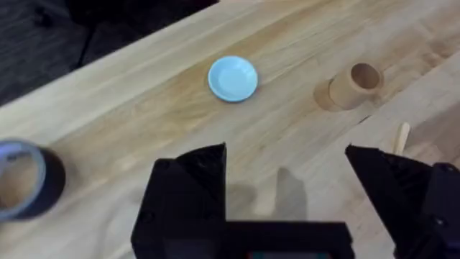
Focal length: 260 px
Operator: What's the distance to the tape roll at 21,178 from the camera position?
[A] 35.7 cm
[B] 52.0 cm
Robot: A
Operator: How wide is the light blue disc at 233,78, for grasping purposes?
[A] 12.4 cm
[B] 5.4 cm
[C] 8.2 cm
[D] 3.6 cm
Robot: C
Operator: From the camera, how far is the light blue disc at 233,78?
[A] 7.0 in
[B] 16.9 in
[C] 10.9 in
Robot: B
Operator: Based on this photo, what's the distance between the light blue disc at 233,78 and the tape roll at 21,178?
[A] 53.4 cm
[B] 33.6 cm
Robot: B
